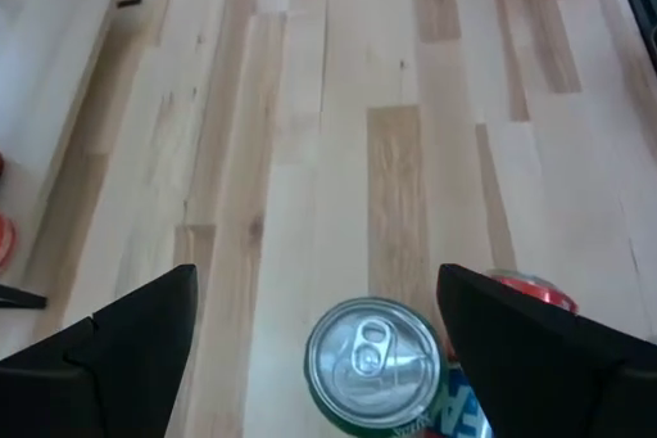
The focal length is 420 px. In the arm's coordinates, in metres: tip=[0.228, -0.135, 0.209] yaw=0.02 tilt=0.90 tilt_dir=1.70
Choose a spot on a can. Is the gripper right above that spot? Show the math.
Can: at (374, 355)
Where the gripper would land: (329, 354)
Gap right in the image ≈ 0.019 m
Gap up in the image ≈ -0.002 m
Image right, in the arm's axes = (cos(yaw), sin(yaw)) = (cos(0.02), sin(0.02)) = (1.000, 0.020)
Image up, in the arm's axes = (-sin(yaw), cos(yaw)) = (-0.020, 1.000)
Move = gap right × image right + gap up × image up = 0.019 × (1.000, 0.020) + (-0.002) × (-0.020, 1.000) = (0.019, -0.002) m
Target = tip + move = (0.228, -0.135) + (0.019, -0.002) = (0.247, -0.137) m
Distance to move = √(0.019² + (-0.002)²) = 0.019 m
Lined up (within 0.02 m)? 0.019 < 0.02, so yes
